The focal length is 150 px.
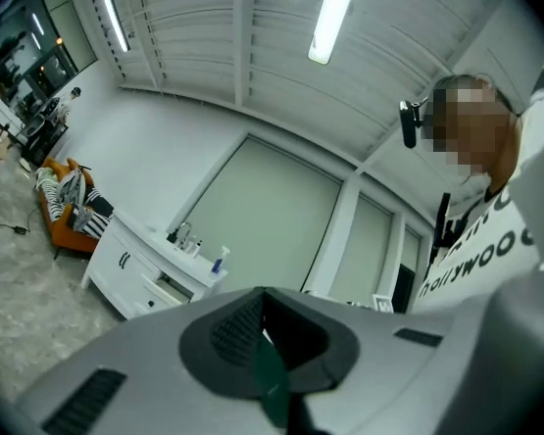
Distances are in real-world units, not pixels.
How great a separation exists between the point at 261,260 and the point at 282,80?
212.4 centimetres

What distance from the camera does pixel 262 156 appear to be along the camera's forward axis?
77.15 inches

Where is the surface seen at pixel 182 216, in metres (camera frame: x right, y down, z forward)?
(-0.987, -0.015, 1.487)

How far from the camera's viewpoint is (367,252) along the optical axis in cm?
177.4

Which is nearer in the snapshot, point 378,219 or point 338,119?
point 338,119

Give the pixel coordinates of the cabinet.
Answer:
(135, 268)

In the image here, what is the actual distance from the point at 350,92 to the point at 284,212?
5.128 feet

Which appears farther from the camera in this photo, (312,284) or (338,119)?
(338,119)

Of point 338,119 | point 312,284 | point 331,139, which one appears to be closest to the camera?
point 312,284

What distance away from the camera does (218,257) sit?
4.899 ft

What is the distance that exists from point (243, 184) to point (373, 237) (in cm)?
190.5

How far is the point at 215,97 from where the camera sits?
1.783 m

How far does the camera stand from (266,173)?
188.0 centimetres

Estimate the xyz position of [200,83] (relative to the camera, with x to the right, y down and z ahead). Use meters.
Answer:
(-1.127, -2.176, 1.745)

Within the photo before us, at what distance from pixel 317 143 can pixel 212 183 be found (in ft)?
4.769

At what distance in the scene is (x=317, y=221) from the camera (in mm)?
1795

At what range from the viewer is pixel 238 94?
158.6 cm

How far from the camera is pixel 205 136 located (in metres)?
1.746
